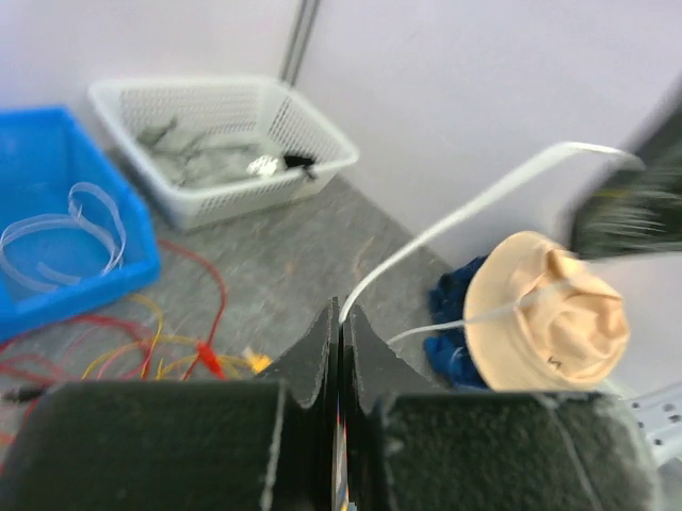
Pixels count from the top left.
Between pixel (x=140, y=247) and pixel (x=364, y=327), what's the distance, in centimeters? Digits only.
43.5
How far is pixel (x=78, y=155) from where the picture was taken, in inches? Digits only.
20.1
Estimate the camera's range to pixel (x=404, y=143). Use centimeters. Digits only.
78.0
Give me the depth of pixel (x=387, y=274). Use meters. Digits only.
0.695
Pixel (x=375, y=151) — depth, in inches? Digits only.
32.4
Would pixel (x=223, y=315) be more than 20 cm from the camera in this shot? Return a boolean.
true
